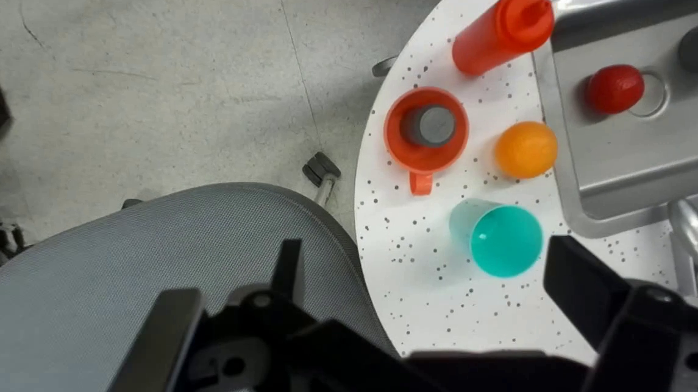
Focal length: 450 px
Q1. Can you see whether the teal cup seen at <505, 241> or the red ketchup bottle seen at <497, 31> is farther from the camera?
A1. the teal cup

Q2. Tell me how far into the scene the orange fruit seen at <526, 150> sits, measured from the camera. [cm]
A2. approximately 31.2 cm

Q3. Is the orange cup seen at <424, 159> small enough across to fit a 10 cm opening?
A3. yep

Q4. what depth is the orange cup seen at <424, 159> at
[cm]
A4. approximately 30.9 cm

